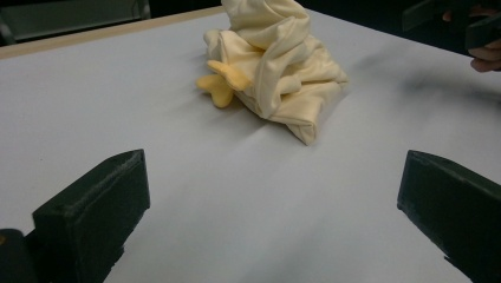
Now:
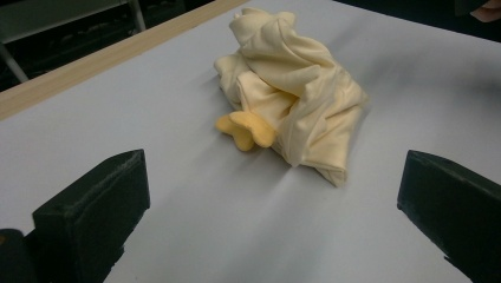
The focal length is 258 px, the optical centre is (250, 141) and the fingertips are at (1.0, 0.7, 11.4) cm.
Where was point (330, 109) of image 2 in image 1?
[305, 71]
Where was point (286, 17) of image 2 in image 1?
out of view
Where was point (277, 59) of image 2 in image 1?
[258, 23]
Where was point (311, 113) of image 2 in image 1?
[282, 55]
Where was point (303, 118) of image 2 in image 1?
[274, 60]
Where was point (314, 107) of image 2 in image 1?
[285, 49]
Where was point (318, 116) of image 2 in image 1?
[289, 58]
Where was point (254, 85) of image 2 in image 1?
[235, 41]
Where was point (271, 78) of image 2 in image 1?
[251, 36]
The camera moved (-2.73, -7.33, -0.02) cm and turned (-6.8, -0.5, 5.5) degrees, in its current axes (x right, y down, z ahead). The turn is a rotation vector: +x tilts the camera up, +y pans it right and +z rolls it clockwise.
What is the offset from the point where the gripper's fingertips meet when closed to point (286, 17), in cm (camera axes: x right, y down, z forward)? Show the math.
In image 1: out of view, so can't triangulate
Depth by eye ≈ 25.1 cm
Right of the camera ≈ 3.5 cm
Down from the camera ≈ -12.3 cm
From the fingertips = (right, down, depth) − fingertips = (3.5, -12.3, 25.1) − (1.0, 0.7, 11.4) = (2.5, -13.0, 13.7) cm
Between the fingers? no
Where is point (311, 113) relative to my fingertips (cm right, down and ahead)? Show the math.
In image 1: (282, 55)
Lens distortion: small
Corrected for the turn = (282, 55) rotated by (6.8, 0.5, -5.5) degrees = (276, 16)
Shift in y = 16 − 113 = -97 px
Pixels from centre = 16 − 141 = -125 px
Depth = (focal length × move down − pixels from centre × move ahead) ÷ shift = (258 × (-7.33) − (-125) × (-0.02)) ÷ (-97) = (-1891.14 − 2.5) ÷ (-97) = -1893.64 ÷ (-97) = 19.5 cm
Right of the camera = (x − centre x) × depth ÷ focal length = (311 − 250) × 19.5 ÷ 258 = 4.6 cm
Down from the camera = (y − centre y) × depth ÷ focal length = (113 − 141) × 19.5 ÷ 258 = -2.1 cm
From the fingertips = (right, down, depth) − fingertips = (4.6, -2.1, 19.5) − (1.0, 0.7, 11.4) = (3.6, -2.8, 8.1) cm
Between the fingers? no
